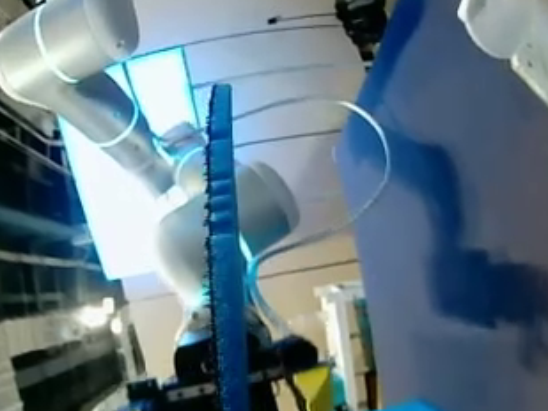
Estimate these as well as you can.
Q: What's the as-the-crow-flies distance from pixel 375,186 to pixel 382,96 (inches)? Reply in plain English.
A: About 8.4 in apart.
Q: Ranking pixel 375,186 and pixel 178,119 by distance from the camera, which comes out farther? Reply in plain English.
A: Pixel 178,119 is further.
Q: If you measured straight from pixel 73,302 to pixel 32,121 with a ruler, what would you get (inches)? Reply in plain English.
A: Looks like 113.7 in.
